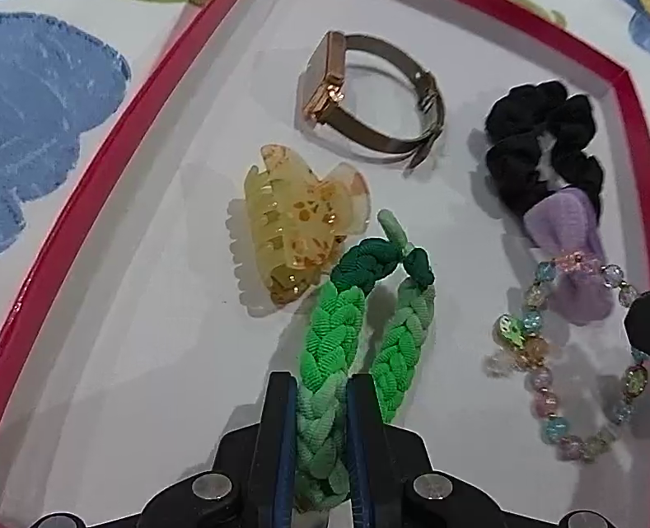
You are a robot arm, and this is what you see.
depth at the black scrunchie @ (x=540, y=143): 201 mm
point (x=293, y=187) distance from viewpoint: 145 mm
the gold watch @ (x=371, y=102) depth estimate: 202 mm
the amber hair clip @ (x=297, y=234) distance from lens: 140 mm
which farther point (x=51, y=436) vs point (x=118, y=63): Point (x=118, y=63)
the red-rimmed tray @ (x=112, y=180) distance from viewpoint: 138 mm
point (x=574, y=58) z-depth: 250 mm
